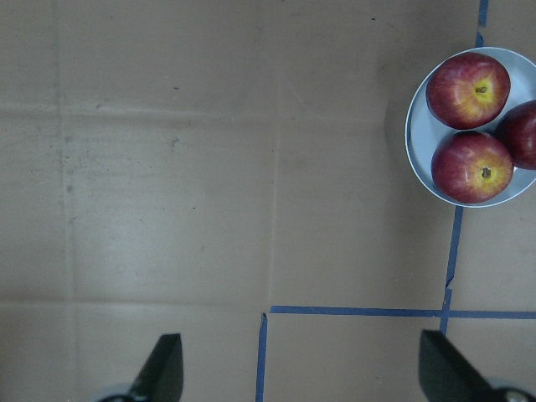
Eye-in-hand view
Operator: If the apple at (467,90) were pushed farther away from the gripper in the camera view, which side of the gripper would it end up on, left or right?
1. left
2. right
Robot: 2.
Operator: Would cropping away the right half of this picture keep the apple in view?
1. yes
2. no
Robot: 2.
